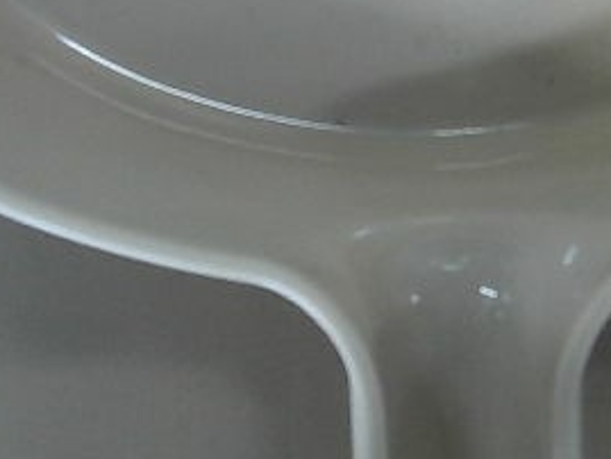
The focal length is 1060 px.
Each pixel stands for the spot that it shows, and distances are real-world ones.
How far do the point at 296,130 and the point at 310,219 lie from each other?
36 mm

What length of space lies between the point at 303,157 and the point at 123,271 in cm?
4.4

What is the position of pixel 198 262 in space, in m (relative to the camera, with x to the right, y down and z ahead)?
(-0.014, 0.004, 0.139)

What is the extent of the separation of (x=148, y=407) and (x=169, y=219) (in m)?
0.08

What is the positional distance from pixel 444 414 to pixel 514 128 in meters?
0.06

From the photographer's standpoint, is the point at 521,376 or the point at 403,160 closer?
the point at 521,376

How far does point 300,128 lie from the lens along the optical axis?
0.644ft

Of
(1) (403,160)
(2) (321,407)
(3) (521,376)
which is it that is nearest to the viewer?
(3) (521,376)

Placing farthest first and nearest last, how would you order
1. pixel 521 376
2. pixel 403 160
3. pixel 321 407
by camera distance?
pixel 321 407 → pixel 403 160 → pixel 521 376

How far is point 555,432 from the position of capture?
13.8 centimetres

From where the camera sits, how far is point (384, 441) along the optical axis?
0.474 ft

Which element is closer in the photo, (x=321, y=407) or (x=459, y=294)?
(x=459, y=294)

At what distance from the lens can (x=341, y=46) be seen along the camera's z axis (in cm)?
19.5

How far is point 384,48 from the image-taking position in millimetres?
195

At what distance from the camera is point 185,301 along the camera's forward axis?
21.1 centimetres

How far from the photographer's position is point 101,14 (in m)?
0.20

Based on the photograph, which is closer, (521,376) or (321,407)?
(521,376)

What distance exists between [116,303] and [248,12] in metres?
0.06

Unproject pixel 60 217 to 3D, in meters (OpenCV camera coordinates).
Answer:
(-0.031, -0.001, 0.139)

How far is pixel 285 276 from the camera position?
0.14 metres

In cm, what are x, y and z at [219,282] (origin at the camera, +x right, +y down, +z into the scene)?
(-1.7, 1.1, 21.0)

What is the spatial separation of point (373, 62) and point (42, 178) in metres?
0.07

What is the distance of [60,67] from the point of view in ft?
0.63
